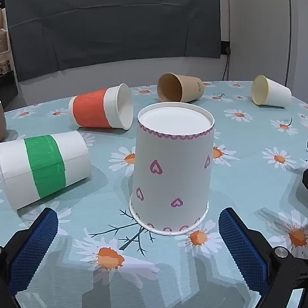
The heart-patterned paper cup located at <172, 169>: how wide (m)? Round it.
About 0.06 m

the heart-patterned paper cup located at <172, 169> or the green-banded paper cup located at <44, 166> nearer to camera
The heart-patterned paper cup

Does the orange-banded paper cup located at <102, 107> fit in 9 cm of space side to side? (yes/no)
Yes

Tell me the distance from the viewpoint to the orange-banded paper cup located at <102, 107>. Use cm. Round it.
About 28 cm

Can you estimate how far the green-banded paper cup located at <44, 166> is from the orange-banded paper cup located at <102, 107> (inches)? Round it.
About 6 in

